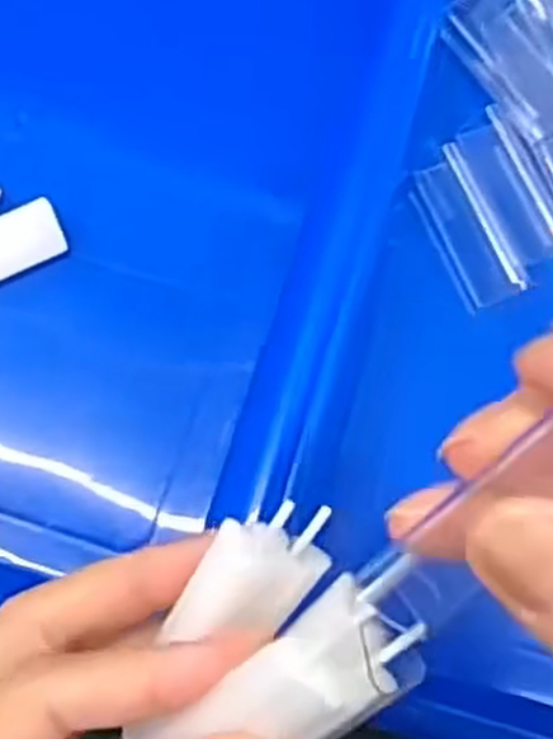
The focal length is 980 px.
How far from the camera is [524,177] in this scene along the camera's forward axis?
0.351 meters

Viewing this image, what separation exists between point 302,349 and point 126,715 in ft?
0.432

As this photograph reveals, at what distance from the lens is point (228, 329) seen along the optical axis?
1.104 ft

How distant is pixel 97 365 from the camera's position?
0.330 m

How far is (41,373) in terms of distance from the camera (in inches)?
12.77

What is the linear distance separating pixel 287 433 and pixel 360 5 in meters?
0.158

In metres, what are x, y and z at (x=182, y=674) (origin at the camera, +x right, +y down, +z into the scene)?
(-0.020, 0.064, 0.206)

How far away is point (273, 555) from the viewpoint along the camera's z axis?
0.228m

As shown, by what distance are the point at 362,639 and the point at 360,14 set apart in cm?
22.8

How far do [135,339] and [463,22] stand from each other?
16.2cm

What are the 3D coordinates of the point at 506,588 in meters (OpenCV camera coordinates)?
(0.040, 0.038, 0.177)

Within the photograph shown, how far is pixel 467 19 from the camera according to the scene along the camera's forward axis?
13.99 inches

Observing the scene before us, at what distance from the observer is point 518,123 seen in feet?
1.149

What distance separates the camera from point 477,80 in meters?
0.353

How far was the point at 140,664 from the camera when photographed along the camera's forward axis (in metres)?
0.206

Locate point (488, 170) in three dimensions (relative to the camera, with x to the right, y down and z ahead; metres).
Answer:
(0.073, -0.070, 0.353)
